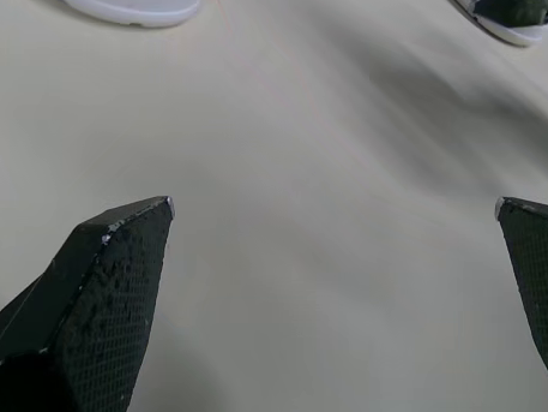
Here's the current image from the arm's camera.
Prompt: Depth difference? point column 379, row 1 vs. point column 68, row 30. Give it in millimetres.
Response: 151 mm.

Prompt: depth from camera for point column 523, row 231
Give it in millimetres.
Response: 91 mm.

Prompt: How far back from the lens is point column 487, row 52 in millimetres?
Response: 377 mm.

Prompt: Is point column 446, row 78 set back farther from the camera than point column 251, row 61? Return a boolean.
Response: True

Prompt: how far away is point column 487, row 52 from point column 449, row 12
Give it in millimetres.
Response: 51 mm.

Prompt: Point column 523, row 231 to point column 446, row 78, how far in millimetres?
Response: 250 mm.

